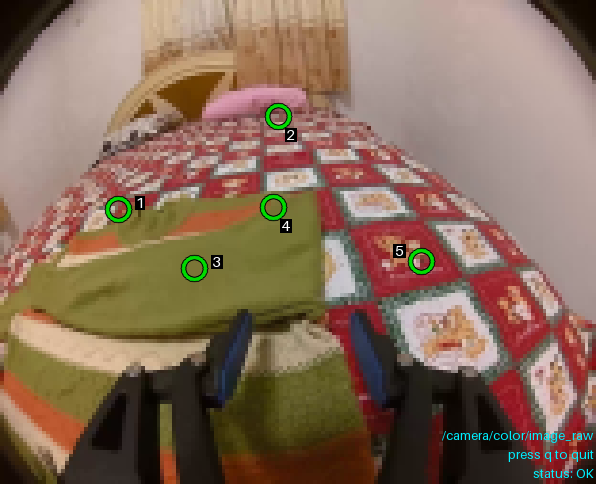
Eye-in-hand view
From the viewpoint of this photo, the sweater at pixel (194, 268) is 18.1 cm away.
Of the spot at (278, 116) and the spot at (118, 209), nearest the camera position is the spot at (118, 209).
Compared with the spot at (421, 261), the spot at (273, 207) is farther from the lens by 5.6 cm.
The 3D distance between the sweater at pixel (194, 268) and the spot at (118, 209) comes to 31.1 cm.
